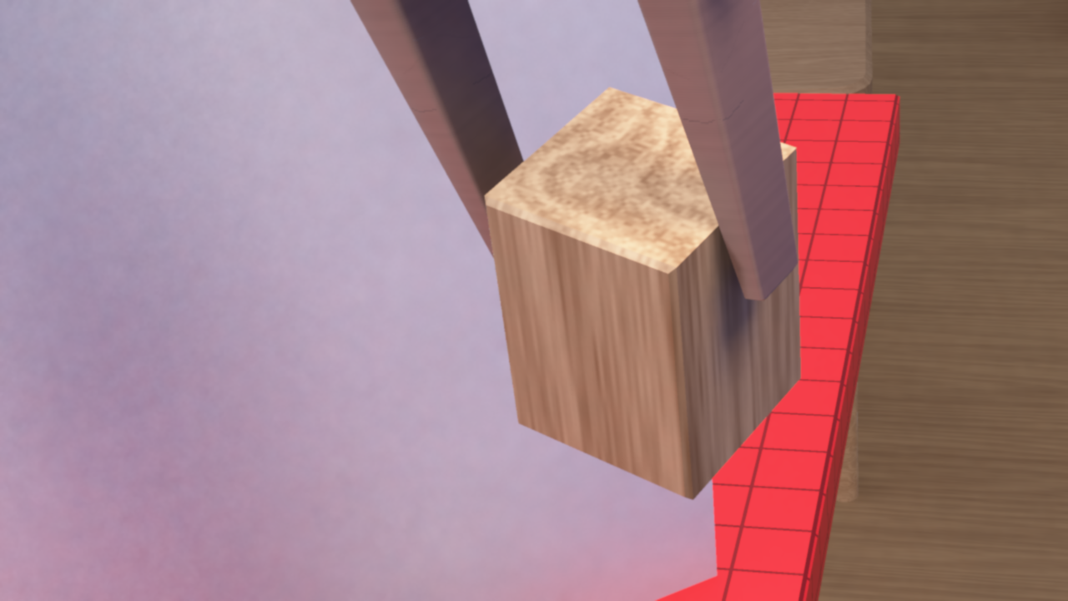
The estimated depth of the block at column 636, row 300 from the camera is 0.362 meters.
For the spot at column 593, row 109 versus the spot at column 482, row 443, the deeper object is the spot at column 482, row 443.
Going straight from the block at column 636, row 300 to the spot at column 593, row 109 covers 0.049 meters.
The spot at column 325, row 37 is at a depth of 0.509 meters.
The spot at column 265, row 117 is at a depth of 0.510 meters.
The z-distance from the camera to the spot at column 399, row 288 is 0.550 meters.
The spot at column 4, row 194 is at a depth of 0.485 meters.
